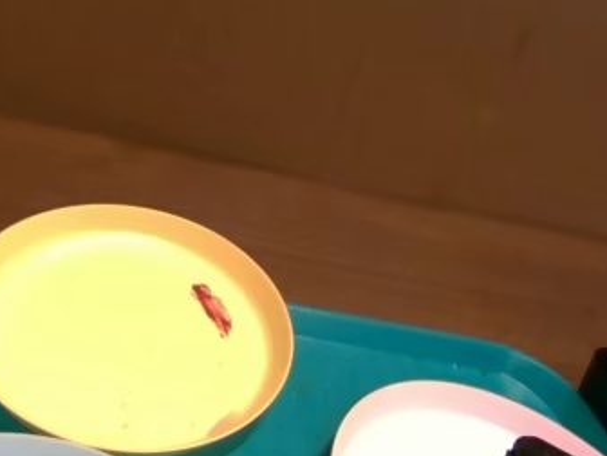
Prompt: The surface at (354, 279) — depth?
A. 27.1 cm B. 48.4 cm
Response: B

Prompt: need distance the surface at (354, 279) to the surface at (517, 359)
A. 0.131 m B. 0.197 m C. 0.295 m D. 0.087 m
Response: A

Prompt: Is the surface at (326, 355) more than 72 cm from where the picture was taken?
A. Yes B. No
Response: B

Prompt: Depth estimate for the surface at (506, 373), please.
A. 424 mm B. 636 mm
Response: A

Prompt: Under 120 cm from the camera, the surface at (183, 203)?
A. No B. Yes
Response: B

